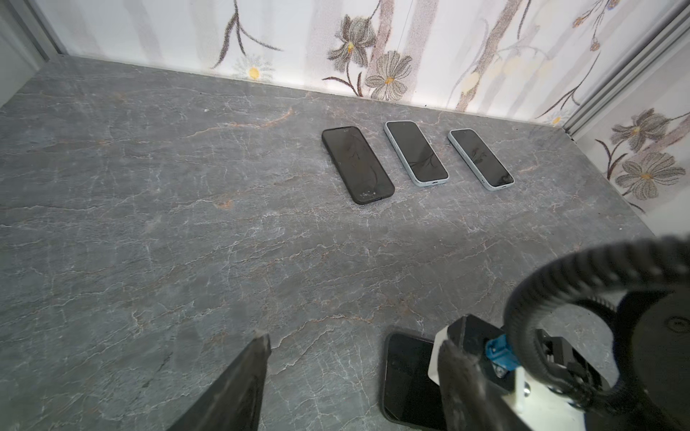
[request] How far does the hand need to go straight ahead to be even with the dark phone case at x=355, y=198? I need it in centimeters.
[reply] 26.5cm forward.
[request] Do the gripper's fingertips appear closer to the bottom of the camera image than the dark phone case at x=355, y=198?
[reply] Yes.
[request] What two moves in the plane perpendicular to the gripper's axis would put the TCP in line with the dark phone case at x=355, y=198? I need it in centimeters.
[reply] 0.9cm right / 5.4cm down.
